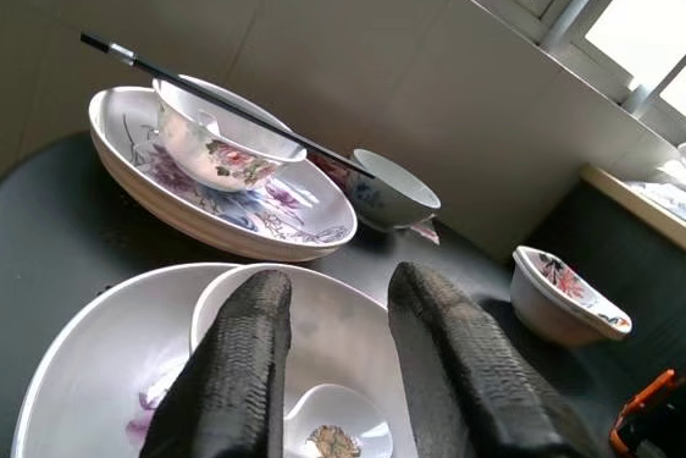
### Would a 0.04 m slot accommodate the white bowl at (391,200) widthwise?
No.

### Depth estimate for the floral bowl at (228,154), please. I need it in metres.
Around 0.350 m.

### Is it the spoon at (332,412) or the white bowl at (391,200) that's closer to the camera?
The spoon.

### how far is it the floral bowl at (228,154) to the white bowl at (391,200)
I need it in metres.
Around 0.195 m.

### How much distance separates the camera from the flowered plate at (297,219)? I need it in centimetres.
Around 42.2 cm.

